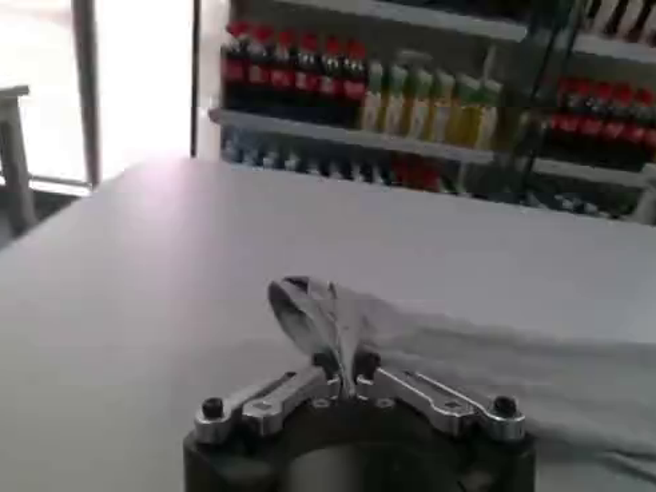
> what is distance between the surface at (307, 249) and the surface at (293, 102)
Approximately 1.01 metres.
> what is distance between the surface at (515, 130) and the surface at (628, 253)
Approximately 0.82 metres.
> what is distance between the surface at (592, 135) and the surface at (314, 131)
Approximately 0.87 metres.
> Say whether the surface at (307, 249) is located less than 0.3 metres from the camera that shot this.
No.
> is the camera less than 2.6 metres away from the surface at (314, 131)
Yes.
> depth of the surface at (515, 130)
Approximately 1.30 metres.
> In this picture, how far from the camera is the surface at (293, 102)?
Approximately 1.35 metres.
